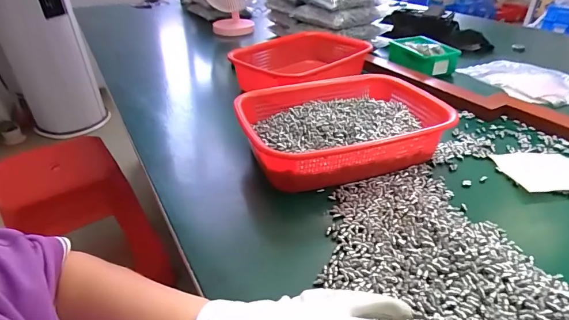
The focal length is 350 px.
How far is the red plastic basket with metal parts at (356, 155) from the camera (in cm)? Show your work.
Edges: (248, 143), (458, 113)
True span: about 31.3 cm
Span in the image = sqrt((458 - 248)^2 + (143 - 113)^2) = 212 px
Depth = focal length * true span / span in the image = 350 * 31.3 / 212 = 51.7 cm
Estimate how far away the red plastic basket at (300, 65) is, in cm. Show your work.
Edges: (233, 67), (372, 46)
True span: about 30.4 cm
Span in the image = sqrt((372 - 233)^2 + (67 - 46)^2) = 141 px
Depth = focal length * true span / span in the image = 350 * 30.4 / 141 = 75.5 cm
